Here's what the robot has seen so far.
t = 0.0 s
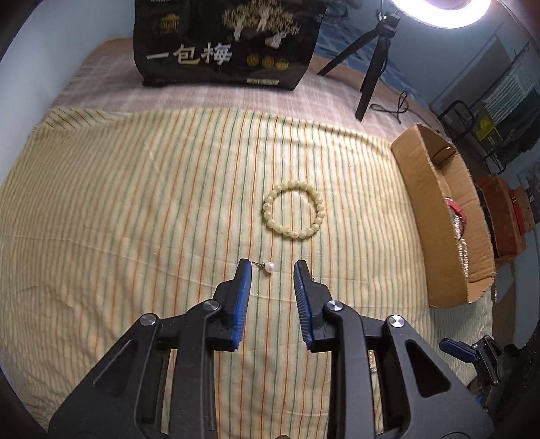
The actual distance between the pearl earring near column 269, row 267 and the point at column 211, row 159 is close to 11.3 cm.
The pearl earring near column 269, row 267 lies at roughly 16.7 cm from the camera.
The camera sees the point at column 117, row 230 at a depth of 14.0 cm.
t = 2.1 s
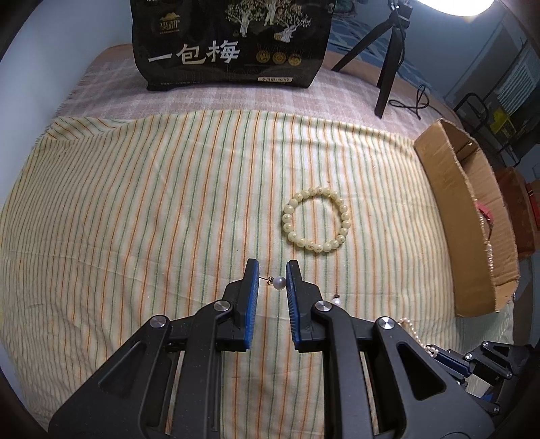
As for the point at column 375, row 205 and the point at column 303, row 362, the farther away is the point at column 375, row 205.
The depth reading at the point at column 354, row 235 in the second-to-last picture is 19.9 cm.
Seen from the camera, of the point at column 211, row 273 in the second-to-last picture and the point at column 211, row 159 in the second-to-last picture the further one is the point at column 211, row 159 in the second-to-last picture.
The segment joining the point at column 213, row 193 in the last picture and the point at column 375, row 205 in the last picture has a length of 15.2 cm.
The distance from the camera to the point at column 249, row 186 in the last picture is 17.2 cm.
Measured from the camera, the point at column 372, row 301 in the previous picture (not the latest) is 17.7 cm away.
